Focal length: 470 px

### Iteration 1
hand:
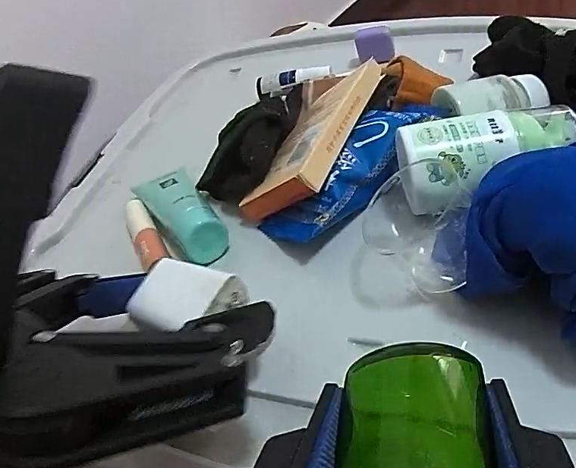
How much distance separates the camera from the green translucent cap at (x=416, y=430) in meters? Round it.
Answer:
0.10 m
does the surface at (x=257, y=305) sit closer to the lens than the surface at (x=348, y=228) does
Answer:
yep
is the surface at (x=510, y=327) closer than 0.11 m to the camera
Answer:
nope

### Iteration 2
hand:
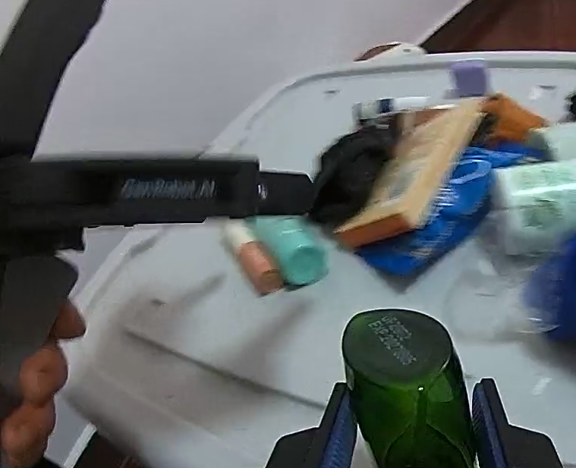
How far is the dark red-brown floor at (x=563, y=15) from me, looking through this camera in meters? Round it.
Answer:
1.43 m

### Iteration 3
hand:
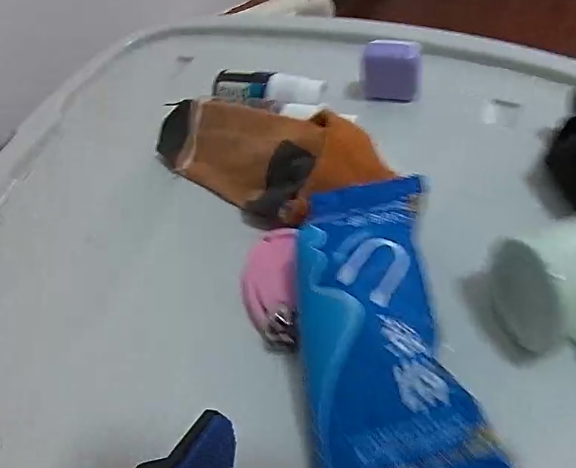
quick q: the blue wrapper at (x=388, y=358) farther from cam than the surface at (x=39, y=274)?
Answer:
nope
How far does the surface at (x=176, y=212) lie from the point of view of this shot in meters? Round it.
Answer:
0.23 m
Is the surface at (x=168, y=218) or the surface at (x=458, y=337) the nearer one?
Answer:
the surface at (x=458, y=337)
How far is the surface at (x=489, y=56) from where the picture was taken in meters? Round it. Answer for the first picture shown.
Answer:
0.30 m
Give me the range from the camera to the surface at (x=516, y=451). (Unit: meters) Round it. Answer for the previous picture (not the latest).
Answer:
0.08 m
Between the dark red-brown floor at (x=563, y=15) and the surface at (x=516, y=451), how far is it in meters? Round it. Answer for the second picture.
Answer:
1.89 m
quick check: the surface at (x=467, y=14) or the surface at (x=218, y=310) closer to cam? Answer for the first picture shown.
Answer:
the surface at (x=218, y=310)
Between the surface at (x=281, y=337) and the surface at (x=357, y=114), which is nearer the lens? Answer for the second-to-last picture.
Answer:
the surface at (x=281, y=337)
